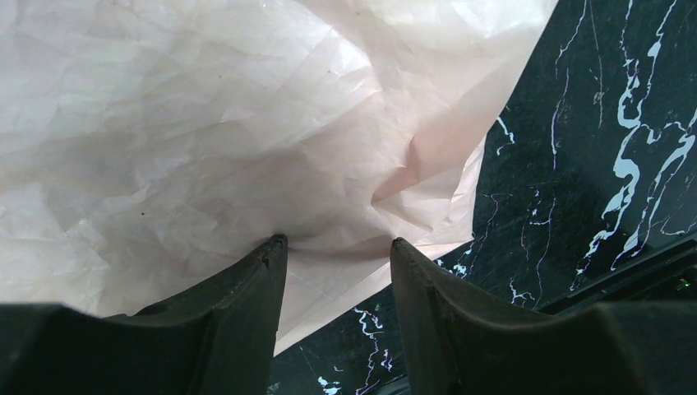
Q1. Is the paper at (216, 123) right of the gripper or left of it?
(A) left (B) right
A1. A

